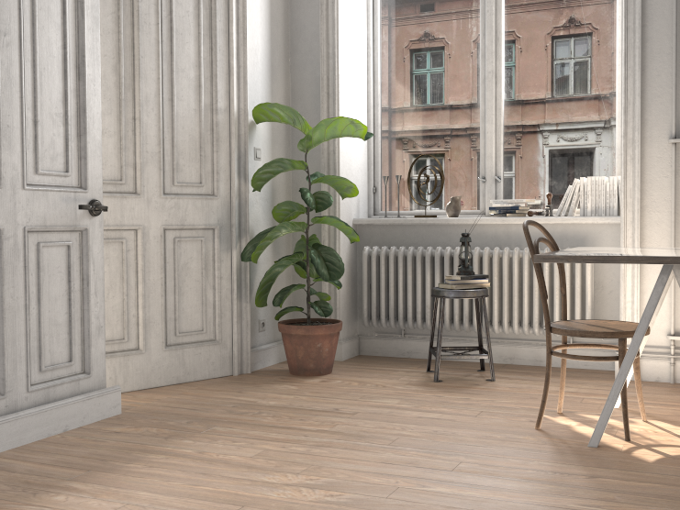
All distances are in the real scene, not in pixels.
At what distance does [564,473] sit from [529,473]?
0.13 metres

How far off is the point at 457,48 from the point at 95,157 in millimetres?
2711

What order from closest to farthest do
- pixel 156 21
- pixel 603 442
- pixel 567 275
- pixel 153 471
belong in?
pixel 153 471 → pixel 603 442 → pixel 156 21 → pixel 567 275

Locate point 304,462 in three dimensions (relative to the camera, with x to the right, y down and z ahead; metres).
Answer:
(-0.13, 0.79, 3.10)

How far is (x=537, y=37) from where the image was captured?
5265 millimetres

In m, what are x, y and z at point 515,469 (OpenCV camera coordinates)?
(0.64, 0.79, 2.97)

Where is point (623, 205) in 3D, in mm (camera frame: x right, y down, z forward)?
(1620, -280, 4577)

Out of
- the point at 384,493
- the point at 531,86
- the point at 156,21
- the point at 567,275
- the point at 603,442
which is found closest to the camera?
the point at 384,493

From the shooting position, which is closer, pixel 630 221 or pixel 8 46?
pixel 8 46

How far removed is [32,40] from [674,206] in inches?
132

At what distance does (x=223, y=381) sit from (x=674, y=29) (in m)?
3.22

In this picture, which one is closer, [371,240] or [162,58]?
[162,58]

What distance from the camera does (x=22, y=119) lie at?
3.46 metres

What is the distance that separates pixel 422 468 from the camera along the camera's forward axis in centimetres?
300

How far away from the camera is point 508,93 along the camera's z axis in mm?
5361

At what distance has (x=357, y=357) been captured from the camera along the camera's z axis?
5521 millimetres

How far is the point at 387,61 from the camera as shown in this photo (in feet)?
18.8

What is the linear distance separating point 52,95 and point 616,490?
2814 millimetres

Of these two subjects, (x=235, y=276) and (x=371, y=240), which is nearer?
(x=235, y=276)

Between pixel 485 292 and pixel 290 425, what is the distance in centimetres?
157

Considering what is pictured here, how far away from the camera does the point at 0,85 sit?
3352 mm

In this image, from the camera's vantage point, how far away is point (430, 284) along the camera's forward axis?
5260 mm

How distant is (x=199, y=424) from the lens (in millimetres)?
3726
